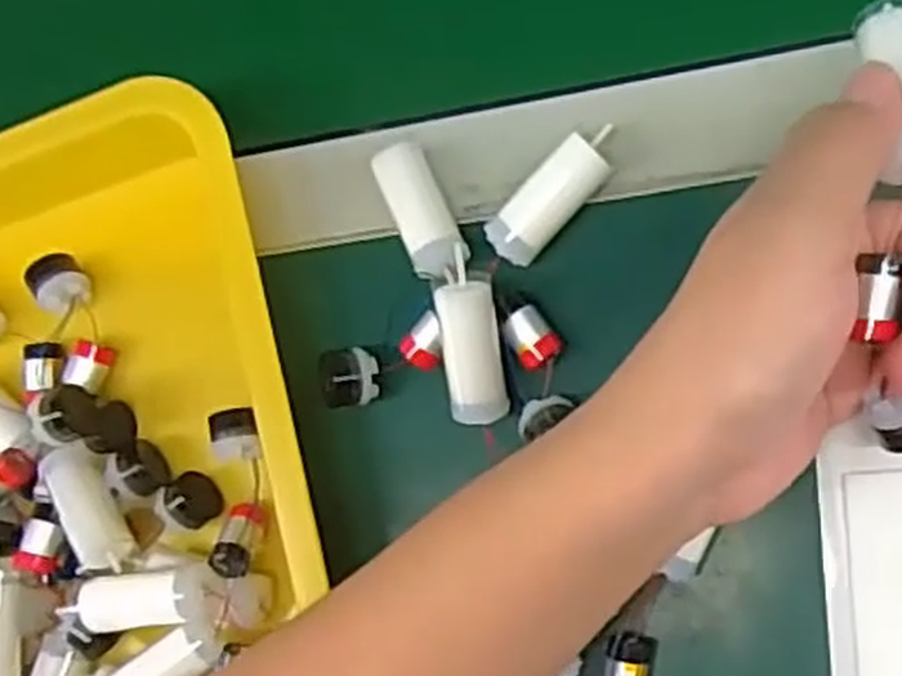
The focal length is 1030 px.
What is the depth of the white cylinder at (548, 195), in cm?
37.0
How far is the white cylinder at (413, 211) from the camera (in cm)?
38.5
